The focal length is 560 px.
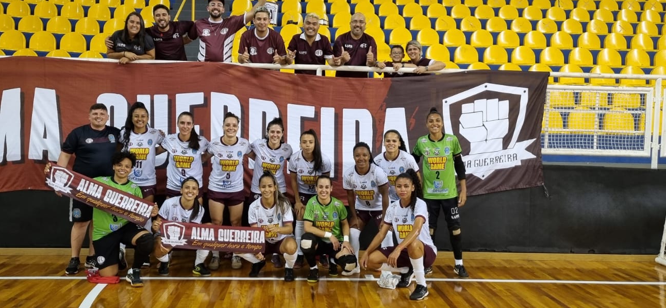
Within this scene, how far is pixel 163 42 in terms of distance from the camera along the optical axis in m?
6.58

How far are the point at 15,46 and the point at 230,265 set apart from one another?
6004mm

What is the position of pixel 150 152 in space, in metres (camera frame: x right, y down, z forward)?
(-1.95, -0.02, 5.84)

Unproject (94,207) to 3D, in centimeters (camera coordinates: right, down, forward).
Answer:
(-235, 53, 536)

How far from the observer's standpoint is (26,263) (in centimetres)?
595

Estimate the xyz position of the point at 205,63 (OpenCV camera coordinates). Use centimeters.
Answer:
(-147, -105, 634)

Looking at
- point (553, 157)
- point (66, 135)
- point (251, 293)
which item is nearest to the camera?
point (251, 293)

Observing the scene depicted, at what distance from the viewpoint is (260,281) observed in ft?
18.1

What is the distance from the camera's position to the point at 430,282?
569cm

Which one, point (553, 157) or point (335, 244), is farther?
point (553, 157)

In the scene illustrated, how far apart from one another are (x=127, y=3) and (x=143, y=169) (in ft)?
20.5

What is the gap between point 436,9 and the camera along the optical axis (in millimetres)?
11998

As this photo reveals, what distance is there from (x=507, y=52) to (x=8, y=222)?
29.3 feet

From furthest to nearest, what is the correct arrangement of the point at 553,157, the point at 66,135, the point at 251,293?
the point at 553,157 > the point at 66,135 > the point at 251,293

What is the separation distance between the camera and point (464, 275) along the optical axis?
234 inches

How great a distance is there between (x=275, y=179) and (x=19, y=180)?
9.50 ft

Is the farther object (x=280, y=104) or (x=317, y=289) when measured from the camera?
(x=280, y=104)

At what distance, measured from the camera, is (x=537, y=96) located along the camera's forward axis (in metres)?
6.77

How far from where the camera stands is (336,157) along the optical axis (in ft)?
21.4

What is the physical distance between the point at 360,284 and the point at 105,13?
7.96 meters

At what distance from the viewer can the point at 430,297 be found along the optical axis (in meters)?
5.09

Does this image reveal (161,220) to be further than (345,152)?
No

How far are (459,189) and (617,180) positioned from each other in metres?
2.07
